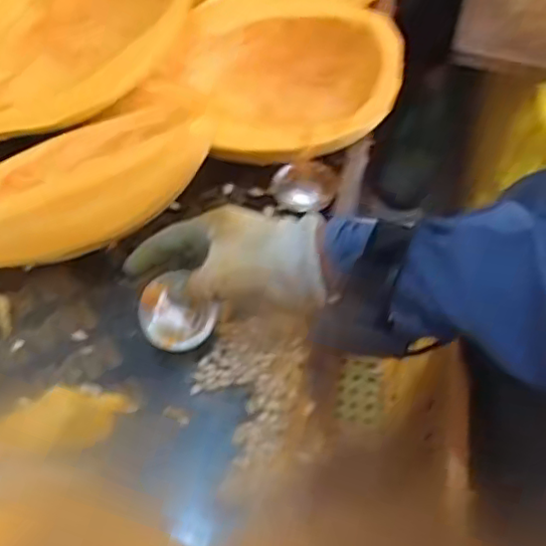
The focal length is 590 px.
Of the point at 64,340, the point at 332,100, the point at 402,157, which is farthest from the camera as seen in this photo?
the point at 402,157

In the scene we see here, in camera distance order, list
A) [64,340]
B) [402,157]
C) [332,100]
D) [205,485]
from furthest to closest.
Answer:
[402,157]
[332,100]
[64,340]
[205,485]

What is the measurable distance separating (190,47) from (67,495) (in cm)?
45.5

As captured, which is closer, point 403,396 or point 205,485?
point 205,485

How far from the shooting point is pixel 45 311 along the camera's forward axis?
1.763ft

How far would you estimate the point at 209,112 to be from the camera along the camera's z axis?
66.5 cm

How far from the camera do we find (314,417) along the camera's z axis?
18.30 inches

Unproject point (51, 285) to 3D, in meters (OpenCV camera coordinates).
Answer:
(-0.213, 0.015, 0.551)

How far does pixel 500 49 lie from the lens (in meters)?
0.750

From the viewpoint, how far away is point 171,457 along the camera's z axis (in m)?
0.469

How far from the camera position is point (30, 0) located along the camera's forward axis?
2.012ft

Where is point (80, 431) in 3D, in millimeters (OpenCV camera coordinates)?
(-160, 131, 456)

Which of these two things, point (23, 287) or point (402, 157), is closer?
point (23, 287)

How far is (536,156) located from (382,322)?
0.442 m

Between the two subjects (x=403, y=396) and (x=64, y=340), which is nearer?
(x=64, y=340)

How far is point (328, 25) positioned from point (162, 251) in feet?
0.870

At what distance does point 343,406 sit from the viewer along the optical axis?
819 millimetres

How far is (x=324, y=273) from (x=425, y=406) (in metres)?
0.342

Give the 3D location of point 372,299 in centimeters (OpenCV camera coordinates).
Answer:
(6.6, 2.4, 42.7)

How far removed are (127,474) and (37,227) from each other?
0.741ft

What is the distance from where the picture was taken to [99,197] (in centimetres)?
52.2

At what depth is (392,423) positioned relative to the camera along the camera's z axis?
0.703m

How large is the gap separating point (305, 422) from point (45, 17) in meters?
0.467
